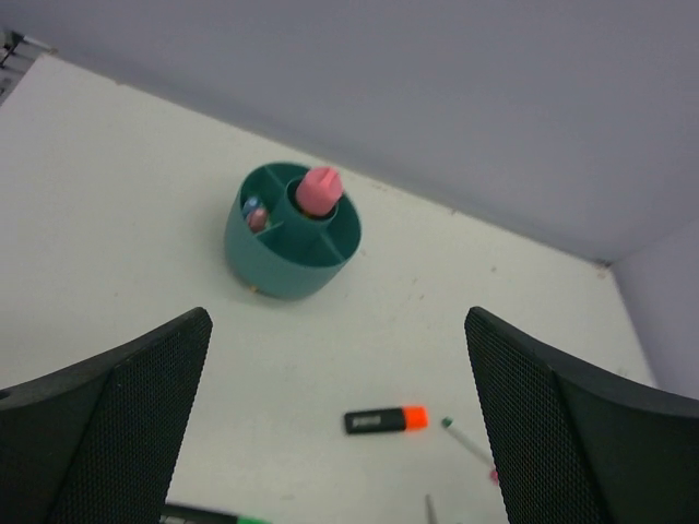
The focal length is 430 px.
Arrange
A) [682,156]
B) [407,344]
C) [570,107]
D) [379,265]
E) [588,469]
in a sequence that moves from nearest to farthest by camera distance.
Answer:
1. [588,469]
2. [407,344]
3. [379,265]
4. [570,107]
5. [682,156]

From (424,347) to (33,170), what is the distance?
49.0 cm

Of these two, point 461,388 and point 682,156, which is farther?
point 682,156

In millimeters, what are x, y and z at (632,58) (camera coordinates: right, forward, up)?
(384, 584, 287)

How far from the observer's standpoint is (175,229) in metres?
0.481

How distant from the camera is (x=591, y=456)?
77 mm

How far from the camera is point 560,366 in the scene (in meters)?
0.095

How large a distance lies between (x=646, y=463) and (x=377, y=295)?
1.646 ft

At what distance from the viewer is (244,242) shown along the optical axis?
17.83 inches

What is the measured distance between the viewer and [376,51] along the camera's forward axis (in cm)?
58.2

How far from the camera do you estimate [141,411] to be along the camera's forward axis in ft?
0.336

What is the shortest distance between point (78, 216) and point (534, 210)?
0.781 m

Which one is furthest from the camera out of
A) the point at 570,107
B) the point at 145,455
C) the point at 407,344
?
the point at 570,107

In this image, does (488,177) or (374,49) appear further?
(488,177)

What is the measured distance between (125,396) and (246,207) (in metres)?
0.366

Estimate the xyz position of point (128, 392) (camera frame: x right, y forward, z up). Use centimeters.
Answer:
(-5.3, 9.7, -2.9)

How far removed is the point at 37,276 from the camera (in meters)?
0.396

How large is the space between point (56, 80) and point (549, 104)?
67.3cm

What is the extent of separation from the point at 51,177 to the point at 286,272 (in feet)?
0.882

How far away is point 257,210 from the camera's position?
0.443m

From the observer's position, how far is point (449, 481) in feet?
1.583

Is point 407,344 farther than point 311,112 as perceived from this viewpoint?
No

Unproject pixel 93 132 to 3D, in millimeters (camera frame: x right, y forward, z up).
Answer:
(-308, 494, 156)
